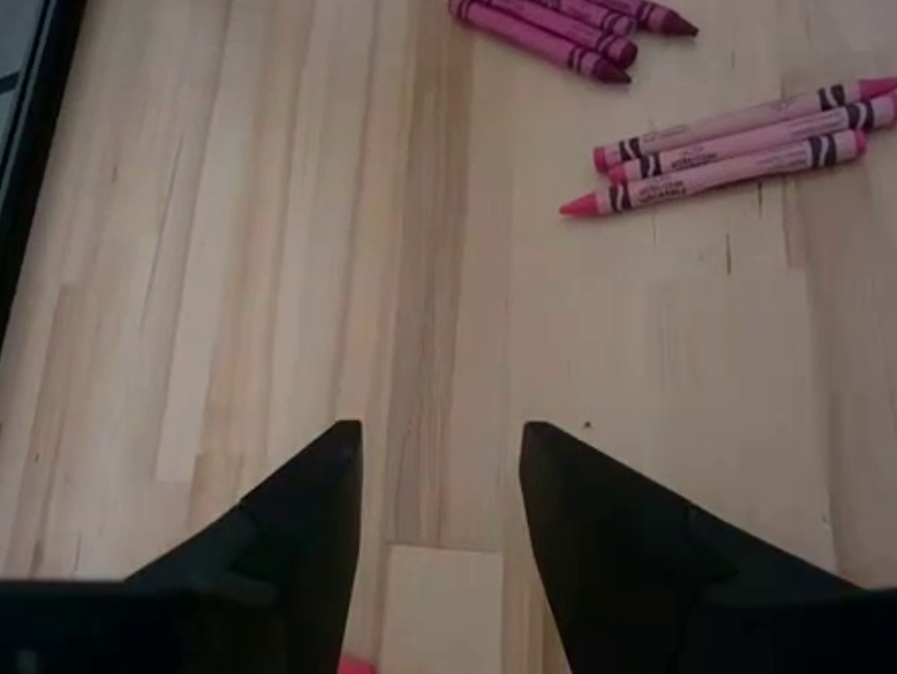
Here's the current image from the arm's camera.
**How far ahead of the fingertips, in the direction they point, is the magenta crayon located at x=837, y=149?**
The magenta crayon located at x=837, y=149: 11.2 cm.

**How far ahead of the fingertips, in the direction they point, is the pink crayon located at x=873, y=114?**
The pink crayon located at x=873, y=114: 11.3 cm.

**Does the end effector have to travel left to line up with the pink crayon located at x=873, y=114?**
No

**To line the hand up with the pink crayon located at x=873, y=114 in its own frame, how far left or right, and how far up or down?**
It's 13.7 cm right and 5.3 cm up in the gripper's frame.

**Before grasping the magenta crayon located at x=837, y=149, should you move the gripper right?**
Yes

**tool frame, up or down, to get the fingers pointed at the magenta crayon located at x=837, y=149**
Move the gripper up.

